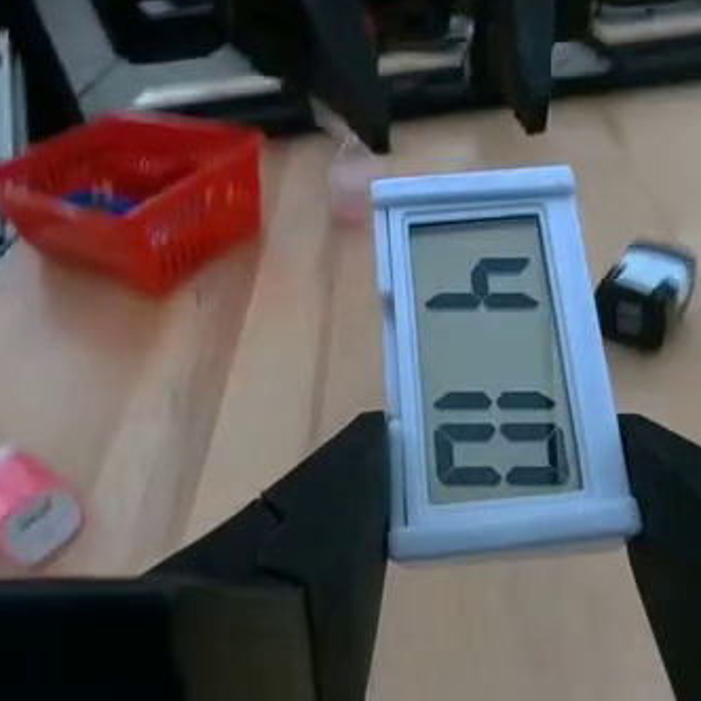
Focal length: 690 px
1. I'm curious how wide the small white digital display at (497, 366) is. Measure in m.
roughly 0.03 metres
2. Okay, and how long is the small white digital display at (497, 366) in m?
Approximately 0.06 metres.
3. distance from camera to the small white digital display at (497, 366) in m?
0.10 metres, roughly.
